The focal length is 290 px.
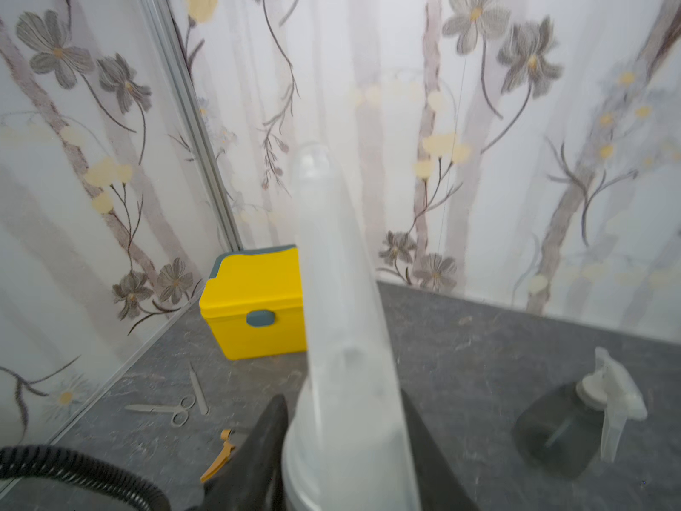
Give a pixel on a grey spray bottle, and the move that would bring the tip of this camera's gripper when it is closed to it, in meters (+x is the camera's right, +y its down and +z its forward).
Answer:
[555,425], offset (0.279, 0.155, 0.288)

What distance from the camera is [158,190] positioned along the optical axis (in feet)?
2.115

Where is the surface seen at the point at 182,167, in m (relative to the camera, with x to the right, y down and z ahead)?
(-0.388, -0.203, 0.692)

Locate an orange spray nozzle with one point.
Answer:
(221, 456)

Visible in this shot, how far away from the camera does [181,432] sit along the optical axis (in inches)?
19.63

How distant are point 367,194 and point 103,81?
54.8 centimetres

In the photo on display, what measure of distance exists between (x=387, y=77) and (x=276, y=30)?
231 millimetres

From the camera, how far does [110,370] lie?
24.16 inches

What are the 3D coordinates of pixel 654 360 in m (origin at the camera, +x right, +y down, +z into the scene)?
(0.546, 0.170, 0.520)

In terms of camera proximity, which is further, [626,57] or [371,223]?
[371,223]

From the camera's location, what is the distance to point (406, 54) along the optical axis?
1.605 ft

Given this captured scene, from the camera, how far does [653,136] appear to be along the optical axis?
1.418 feet

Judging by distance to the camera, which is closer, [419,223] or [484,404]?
[484,404]

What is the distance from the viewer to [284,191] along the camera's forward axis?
724mm

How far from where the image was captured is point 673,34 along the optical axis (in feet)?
1.228

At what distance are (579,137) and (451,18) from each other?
0.268 m

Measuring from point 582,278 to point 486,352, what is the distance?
232 mm

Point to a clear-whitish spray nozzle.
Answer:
(339, 310)

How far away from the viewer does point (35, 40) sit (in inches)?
16.93

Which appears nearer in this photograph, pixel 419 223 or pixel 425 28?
pixel 425 28
